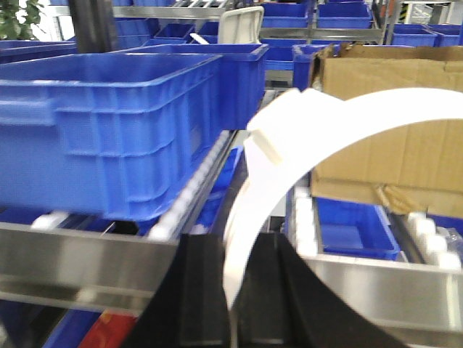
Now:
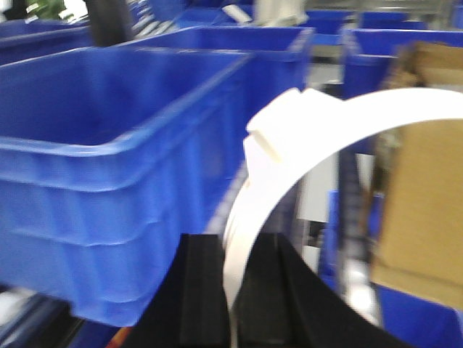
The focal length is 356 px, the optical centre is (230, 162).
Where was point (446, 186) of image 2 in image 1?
hidden
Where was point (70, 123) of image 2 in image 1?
hidden
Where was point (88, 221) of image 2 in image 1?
[125, 138]
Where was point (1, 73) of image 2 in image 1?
[24, 64]
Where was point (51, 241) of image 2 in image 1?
[96, 156]
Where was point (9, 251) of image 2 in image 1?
[60, 172]
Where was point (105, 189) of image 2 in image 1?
[138, 113]
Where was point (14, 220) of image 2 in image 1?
[69, 143]
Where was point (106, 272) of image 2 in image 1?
[134, 176]
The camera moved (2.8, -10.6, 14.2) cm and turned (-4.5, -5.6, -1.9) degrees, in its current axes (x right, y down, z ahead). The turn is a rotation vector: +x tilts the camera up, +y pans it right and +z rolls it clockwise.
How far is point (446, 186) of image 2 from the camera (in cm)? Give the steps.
Same point in image 1: hidden, so can't triangulate
Depth by eye ≈ 28.8 cm
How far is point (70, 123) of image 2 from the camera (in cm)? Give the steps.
Same point in image 1: hidden, so can't triangulate
Depth by eye ≈ 63.0 cm
